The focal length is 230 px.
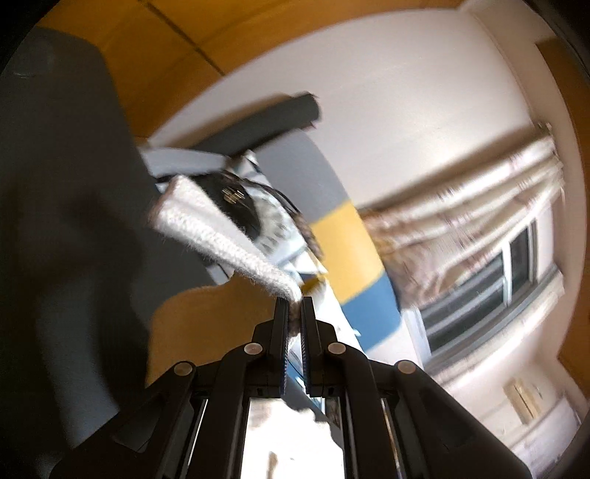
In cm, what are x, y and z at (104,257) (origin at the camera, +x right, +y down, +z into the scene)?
(-20.8, 1.2, 19.5)

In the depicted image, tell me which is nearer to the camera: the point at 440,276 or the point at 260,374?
the point at 260,374

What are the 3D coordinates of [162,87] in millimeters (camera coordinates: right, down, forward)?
(-566, -704, 711)

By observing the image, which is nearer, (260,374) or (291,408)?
(260,374)

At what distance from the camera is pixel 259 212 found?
2.452 ft

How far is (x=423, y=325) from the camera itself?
141.4 centimetres

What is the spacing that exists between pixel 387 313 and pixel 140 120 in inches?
62.90

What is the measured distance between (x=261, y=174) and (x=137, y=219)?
564 mm

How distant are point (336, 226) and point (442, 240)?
58.6 centimetres

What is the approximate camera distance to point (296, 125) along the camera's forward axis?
34.49 inches

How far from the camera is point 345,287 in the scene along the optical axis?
95.8 centimetres

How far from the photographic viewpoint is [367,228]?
1.09m

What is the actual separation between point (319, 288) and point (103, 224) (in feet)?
2.57

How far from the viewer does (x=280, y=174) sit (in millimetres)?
842

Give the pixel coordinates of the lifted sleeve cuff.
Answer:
[221, 228]

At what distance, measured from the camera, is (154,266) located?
0.874ft

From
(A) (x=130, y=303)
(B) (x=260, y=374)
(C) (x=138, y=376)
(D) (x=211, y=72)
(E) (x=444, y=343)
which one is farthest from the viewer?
(E) (x=444, y=343)

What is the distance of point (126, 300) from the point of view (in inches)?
7.90
